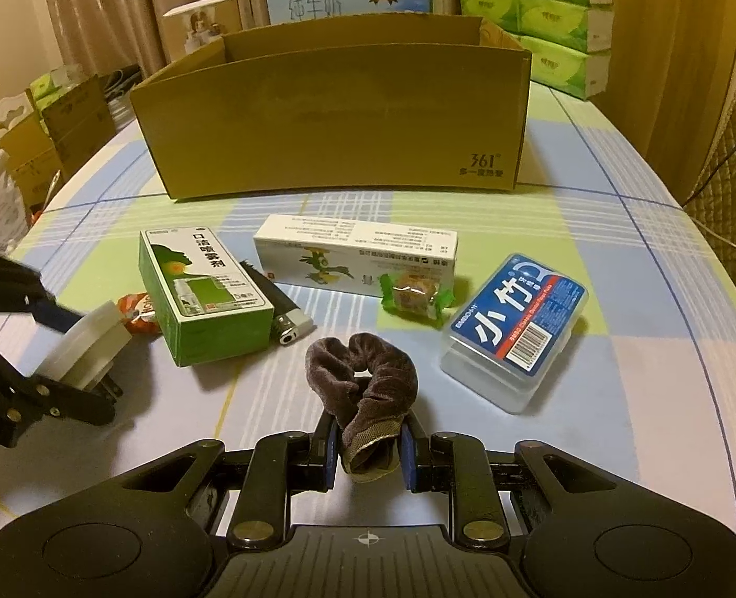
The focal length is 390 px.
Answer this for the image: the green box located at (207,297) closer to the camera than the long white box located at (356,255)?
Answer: yes
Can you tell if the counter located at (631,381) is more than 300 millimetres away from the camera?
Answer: no
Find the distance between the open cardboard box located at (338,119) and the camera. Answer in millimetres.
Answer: approx. 284 millimetres
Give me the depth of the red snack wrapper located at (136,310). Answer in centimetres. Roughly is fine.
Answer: approx. 23 centimetres
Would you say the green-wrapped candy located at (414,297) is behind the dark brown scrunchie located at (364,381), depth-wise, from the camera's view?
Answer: yes
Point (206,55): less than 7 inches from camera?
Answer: no
